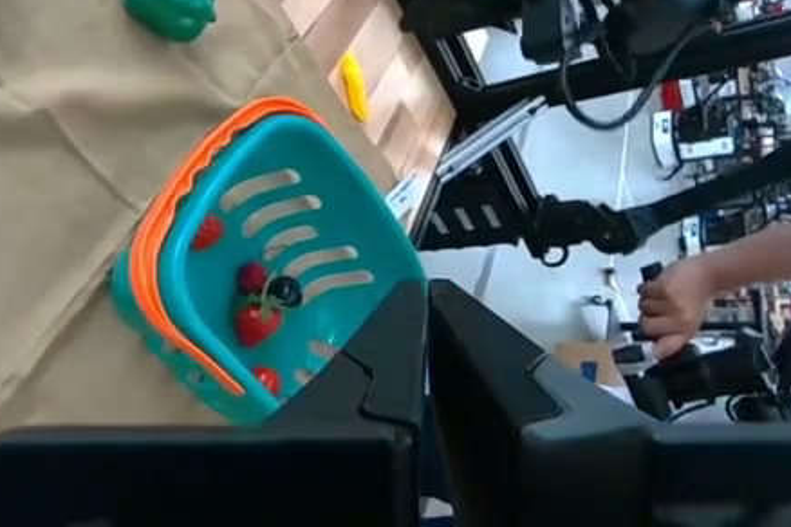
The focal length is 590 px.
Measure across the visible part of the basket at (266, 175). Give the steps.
True size ≈ 16.6 cm
Edge pixels: (151, 349), (360, 171)
Size in pixels = √((360 − 151)² + (349 − 171)²) = 275 px
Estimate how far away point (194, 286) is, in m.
0.386
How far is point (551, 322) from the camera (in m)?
3.414
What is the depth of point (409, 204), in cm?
61.7
